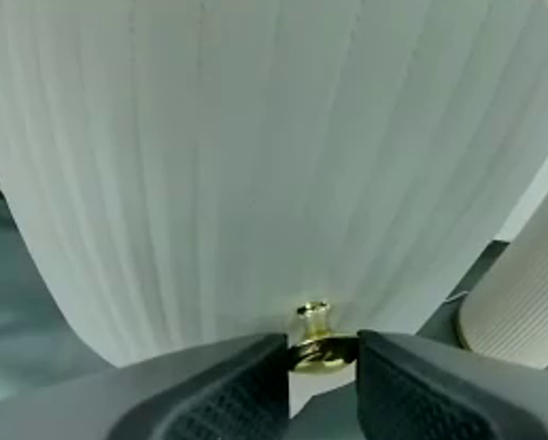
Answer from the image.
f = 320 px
**Question:** I want the depth gap: how far behind the small brass knob near (313, 328) is the spot at pixel (464, 317)? I need it in m.
**Answer:** ~0.655 meters

**Question:** I want the depth gap: how far behind the spot at pixel (56, 134) is the spot at pixel (317, 428)? I need it in m.
**Answer:** ~0.538 meters

**Question:** I want the depth gap: how far behind the spot at pixel (226, 251) is the spot at pixel (508, 300)? I need it in m.
**Answer:** ~0.522 meters

**Question:** I want the depth gap: how far behind the spot at pixel (139, 47) is the spot at pixel (277, 241)? I need it in m.
**Answer:** ~0.036 meters

**Question:** From the spot at pixel (508, 300), how far is the small brass knob near (313, 328)? I need it in m.
**Answer:** ~0.746 meters

